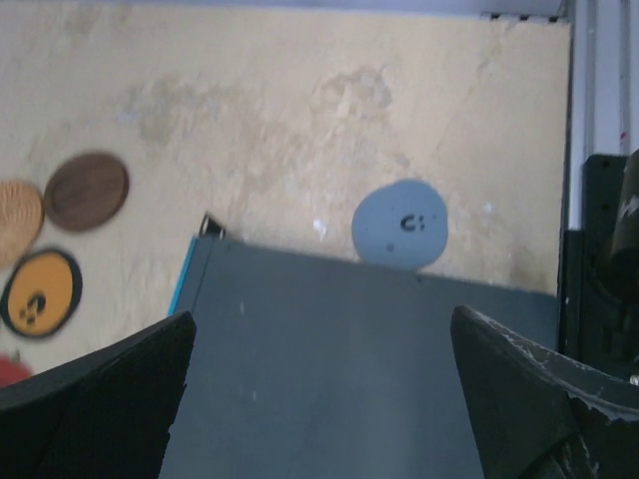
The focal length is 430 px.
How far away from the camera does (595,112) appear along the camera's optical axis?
0.371 metres

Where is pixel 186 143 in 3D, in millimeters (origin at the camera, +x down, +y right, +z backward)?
(-98, -135, -449)

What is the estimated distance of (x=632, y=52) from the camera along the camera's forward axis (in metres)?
0.379

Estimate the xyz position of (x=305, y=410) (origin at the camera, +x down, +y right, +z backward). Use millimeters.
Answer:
(121, -10, -303)

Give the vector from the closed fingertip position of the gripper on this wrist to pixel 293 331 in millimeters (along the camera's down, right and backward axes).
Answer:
(43, -21, -174)

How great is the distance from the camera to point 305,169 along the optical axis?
0.413m

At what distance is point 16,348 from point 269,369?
0.260 m

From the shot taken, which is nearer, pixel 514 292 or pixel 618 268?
pixel 618 268

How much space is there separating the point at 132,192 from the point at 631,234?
1.384ft

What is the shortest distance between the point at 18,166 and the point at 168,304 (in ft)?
0.810

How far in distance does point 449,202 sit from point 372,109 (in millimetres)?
122

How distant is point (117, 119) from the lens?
47.5 centimetres

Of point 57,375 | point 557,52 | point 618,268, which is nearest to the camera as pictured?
point 57,375

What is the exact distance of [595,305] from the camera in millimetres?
313

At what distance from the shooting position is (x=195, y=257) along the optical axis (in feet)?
1.169

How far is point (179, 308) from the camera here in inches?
13.59

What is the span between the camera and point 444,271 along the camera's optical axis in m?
0.357

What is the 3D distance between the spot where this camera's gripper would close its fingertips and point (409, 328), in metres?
0.175

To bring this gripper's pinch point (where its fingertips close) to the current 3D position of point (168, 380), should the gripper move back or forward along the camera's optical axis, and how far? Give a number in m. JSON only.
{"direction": "back", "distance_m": 0.021}

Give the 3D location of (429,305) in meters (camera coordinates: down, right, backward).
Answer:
(0.049, 0.081, -0.308)

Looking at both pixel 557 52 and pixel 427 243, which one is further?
pixel 557 52

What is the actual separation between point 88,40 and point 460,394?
1.819 ft

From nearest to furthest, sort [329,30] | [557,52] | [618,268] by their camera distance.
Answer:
1. [618,268]
2. [557,52]
3. [329,30]

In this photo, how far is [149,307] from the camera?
1.307 ft

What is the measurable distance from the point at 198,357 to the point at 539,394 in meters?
0.290

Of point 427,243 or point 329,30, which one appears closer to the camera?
point 427,243

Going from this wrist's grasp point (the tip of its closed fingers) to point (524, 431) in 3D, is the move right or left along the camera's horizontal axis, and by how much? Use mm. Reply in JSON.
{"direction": "right", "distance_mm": 40}
